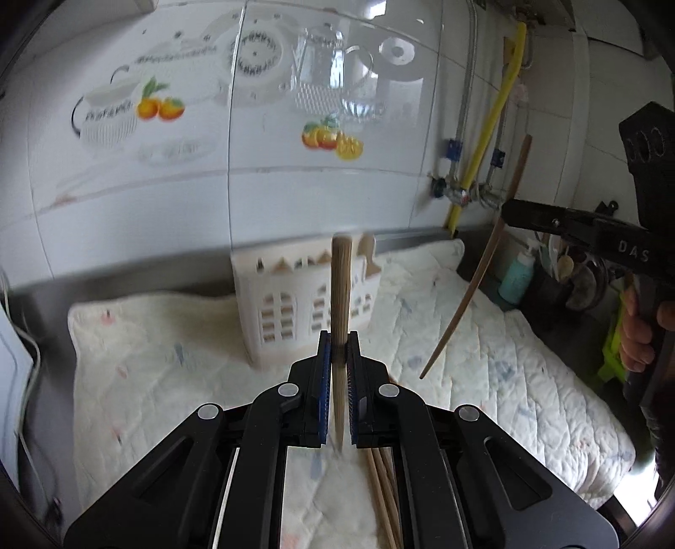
[request] Tell me the distance from the camera to the tiled wall at <211, 169>.
[reply] ~28.4 cm
[request] Can you tell how far the teal bottle at <517, 274> is from the camera?
[reply] ~49.5 cm
[request] Who's closer to the camera, the surface at <413, 205> or the cream utensil holder at <295, 304>?
[reply] the cream utensil holder at <295, 304>
[request] Distance of the wooden chopstick at <340, 287> from the lens?
[reply] ~10.7 cm
[request] In three-dimensional space, how far apart are the quilted mat at <168, 346> and the teal bottle at <517, 274>?
[reply] ~68.5 cm
